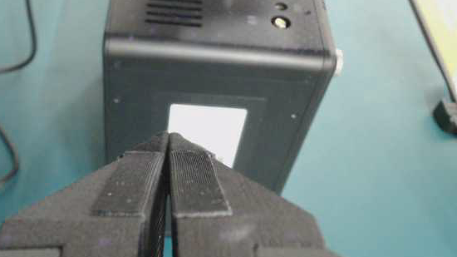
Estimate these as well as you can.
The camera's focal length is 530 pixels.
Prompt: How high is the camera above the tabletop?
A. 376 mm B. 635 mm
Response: A

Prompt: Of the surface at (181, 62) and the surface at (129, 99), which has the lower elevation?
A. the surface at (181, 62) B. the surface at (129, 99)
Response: B

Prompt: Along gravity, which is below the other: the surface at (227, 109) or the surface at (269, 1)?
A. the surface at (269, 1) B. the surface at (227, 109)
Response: B

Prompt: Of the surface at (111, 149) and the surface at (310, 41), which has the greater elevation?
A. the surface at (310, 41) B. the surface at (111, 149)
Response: A

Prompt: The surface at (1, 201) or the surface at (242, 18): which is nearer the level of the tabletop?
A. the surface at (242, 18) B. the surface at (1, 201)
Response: B

